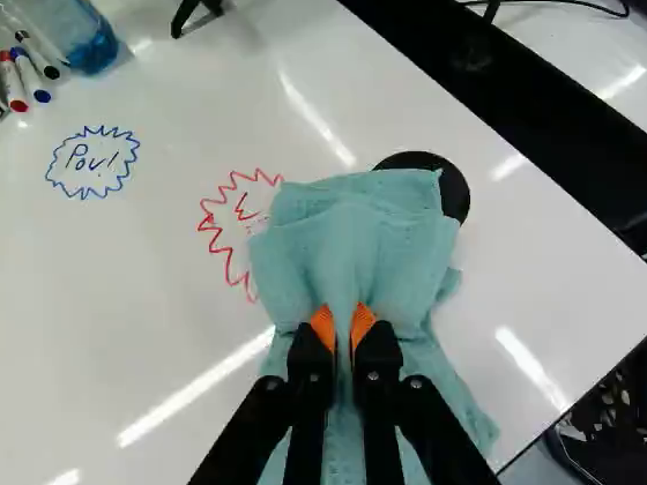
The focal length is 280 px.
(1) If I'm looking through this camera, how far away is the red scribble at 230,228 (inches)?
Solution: It's about 10.0 in away.
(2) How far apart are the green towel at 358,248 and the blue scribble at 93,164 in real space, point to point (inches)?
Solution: approx 11.8 in
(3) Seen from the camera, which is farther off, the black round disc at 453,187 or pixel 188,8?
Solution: pixel 188,8
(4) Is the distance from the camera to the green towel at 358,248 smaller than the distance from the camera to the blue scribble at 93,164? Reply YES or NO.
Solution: YES
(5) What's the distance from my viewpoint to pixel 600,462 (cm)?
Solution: Estimated at 59.5 cm.
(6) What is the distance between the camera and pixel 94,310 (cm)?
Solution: Looks like 24.6 cm.
